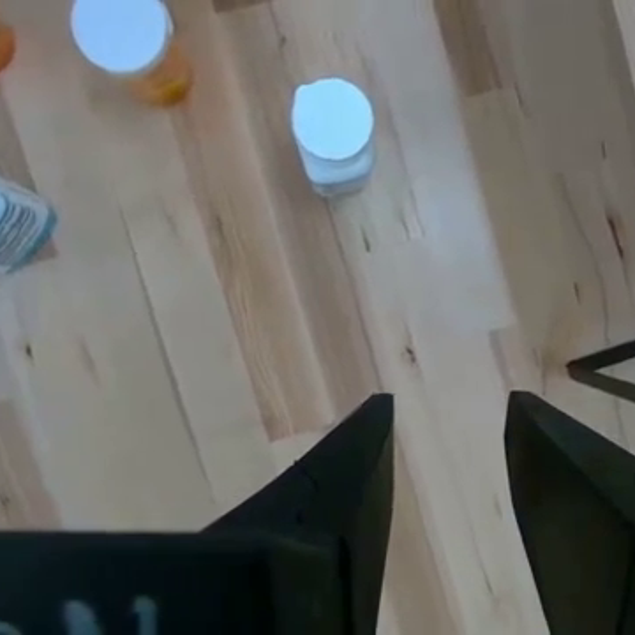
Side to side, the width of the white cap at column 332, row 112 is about 38 millimetres.
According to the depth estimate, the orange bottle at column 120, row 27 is 275 millimetres from the camera.
